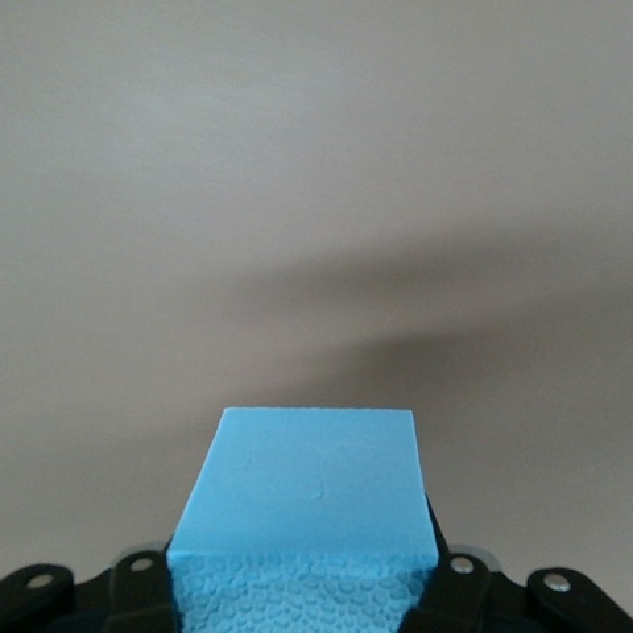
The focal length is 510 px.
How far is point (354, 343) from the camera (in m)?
0.321
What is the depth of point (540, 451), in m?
0.350
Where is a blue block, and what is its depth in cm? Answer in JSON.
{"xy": [306, 530], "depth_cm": 11.6}
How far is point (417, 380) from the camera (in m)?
0.330
